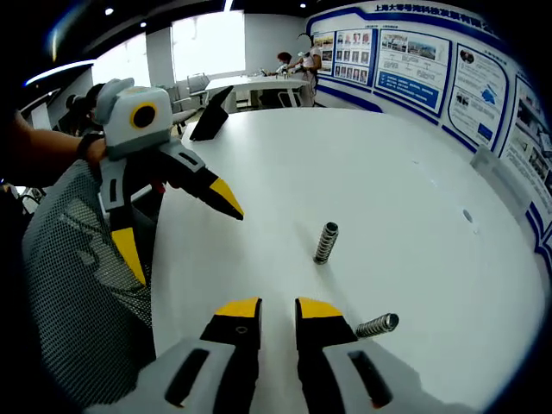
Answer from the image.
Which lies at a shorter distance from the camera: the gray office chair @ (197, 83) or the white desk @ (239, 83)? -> The white desk
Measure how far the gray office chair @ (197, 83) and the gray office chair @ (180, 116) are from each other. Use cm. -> 200.9 cm
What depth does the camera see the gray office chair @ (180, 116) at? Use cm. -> 181.3 cm
